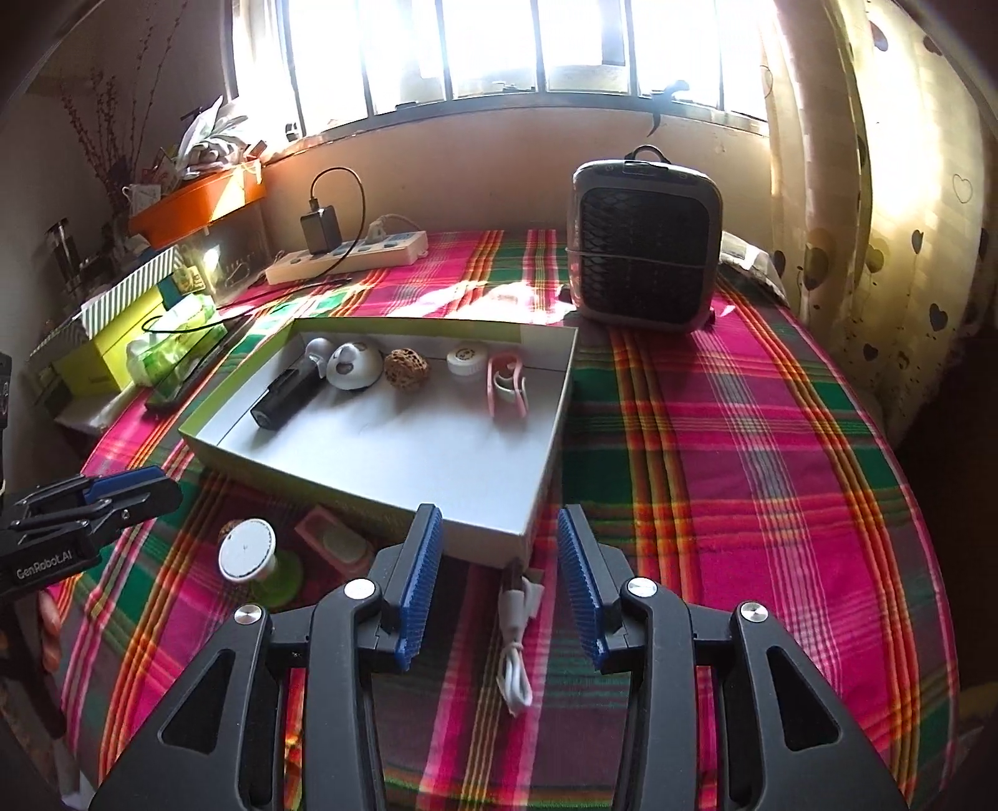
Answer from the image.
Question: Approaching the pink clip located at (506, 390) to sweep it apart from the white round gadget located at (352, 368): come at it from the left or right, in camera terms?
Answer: left

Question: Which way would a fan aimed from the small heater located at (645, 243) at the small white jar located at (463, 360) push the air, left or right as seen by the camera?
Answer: left

